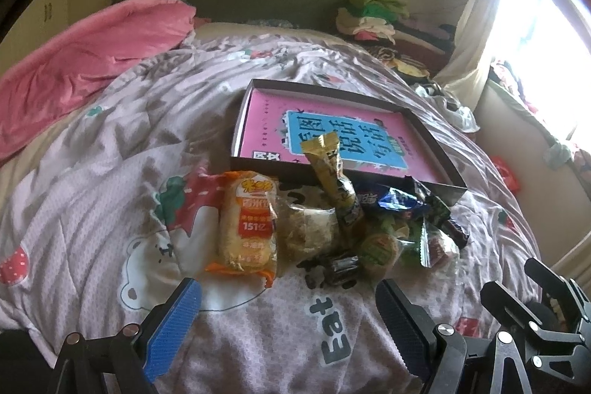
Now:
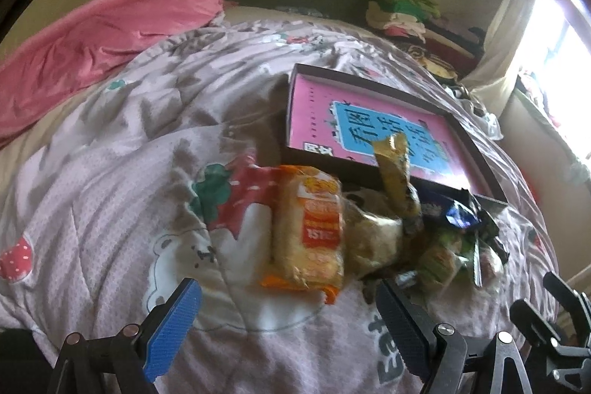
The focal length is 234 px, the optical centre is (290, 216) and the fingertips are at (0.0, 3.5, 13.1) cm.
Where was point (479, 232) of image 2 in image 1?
[429, 216]
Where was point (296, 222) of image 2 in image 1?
[234, 218]
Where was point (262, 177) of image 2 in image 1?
[211, 184]
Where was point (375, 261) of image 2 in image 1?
[309, 247]
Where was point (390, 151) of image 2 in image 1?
[320, 149]
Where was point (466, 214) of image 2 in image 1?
[406, 199]
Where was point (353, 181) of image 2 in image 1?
[295, 181]
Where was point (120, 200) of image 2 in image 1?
[99, 212]
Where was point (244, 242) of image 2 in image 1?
[195, 238]
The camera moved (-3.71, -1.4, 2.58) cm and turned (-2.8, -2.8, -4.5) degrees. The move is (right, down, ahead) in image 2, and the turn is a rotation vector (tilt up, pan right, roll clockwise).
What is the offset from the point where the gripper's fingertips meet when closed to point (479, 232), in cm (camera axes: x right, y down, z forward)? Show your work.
Same point in image 1: (429, 216)
Lens distortion: too large to triangulate
Depth by eye ≈ 18.4 cm
Right of the camera ≈ 19.6 cm
Down from the camera ≈ 1.7 cm
Offset = (right, down, depth) - fingertips = (19.6, 1.7, 18.4) - (0.0, 3.5, 13.1) = (19.6, -1.8, 5.3) cm
Between the fingers? no
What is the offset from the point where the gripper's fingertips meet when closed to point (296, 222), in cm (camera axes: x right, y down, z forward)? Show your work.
Same point in image 1: (234, 218)
Lens distortion: small
With the camera's turn undone = (234, 218) rotated by (2.8, 2.8, 4.5) degrees = (246, 203)
Disparity in x = 246 - 296 = -50 px
Pixels from centre = 246 - 290 = -44 px
Depth = (focal length * move right - pixels from centre * move ahead) / disparity = (234 * (-3.71) - (-44) * 2.58) / (-50) = (-868.14 - (-113.52)) / (-50) = -754.62 / (-50) = 15.1 cm
Right of the camera = (x - centre x) * depth / focal length = (296 - 290) * 15.1 / 234 = 0.4 cm
Down from the camera = (y - centre y) * depth / focal length = (222 - 216) * 15.1 / 234 = 0.4 cm
Offset = (right, down, depth) - fingertips = (0.4, 0.4, 15.1) - (0.0, 3.5, 13.1) = (0.4, -3.1, 2.0) cm
Between the fingers? no
